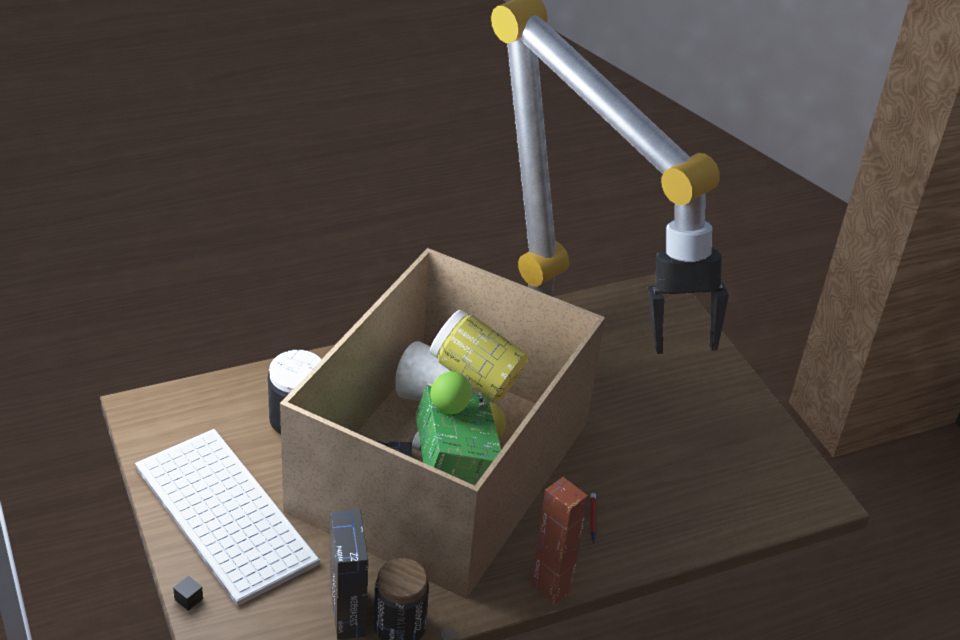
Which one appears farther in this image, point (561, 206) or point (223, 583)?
point (561, 206)

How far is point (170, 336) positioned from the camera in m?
3.688

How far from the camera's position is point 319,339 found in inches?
146.47

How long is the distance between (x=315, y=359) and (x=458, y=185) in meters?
2.225

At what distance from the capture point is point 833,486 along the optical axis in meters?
2.149

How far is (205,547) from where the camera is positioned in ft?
6.423

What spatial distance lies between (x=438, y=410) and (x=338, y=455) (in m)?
0.184

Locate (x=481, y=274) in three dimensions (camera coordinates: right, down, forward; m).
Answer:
(0.002, -0.069, 2.132)

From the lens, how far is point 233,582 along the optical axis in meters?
1.914

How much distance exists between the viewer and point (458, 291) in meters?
2.176

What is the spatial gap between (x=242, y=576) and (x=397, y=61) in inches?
123.48

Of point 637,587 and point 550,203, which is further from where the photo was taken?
point 550,203

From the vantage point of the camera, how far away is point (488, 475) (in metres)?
1.818

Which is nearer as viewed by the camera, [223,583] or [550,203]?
[223,583]

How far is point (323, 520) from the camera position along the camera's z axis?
6.552ft

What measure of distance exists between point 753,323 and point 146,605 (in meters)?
1.808

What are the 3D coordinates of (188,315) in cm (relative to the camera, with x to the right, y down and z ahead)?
(-77.6, -1.2, 375.5)
